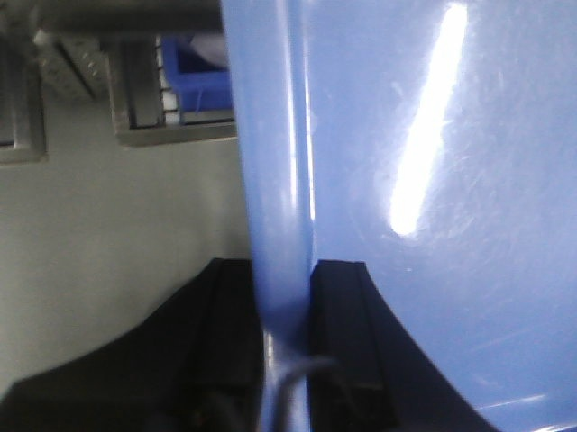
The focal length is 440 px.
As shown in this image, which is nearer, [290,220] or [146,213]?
[290,220]

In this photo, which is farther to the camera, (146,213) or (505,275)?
(146,213)

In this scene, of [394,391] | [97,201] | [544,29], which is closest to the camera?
[394,391]

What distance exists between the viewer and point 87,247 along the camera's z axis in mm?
1033

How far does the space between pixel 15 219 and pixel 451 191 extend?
1076mm

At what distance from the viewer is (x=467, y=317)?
0.188 m

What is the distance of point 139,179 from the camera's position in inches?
42.15

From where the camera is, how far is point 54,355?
3.353 feet

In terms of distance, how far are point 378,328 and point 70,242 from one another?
106.7 centimetres

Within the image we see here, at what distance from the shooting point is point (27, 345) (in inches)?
39.52

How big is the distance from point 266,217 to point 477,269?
118mm

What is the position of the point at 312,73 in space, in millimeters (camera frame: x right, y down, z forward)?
(11, -41, 149)

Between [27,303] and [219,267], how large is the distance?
1075mm

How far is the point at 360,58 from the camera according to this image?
14.4cm

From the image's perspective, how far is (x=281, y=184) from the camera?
10.0 cm

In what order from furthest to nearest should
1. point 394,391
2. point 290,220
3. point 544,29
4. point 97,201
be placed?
point 97,201 → point 544,29 → point 290,220 → point 394,391

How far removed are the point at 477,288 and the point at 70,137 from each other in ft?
3.447

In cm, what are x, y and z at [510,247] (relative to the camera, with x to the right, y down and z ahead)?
(9.3, 2.1, 17.9)

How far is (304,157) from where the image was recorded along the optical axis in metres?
0.102

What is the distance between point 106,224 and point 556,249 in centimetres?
100.2

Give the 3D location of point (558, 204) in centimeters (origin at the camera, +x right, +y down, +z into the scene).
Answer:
(11.1, 0.3, 17.8)

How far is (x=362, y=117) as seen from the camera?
151 millimetres

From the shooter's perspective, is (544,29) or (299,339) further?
(544,29)
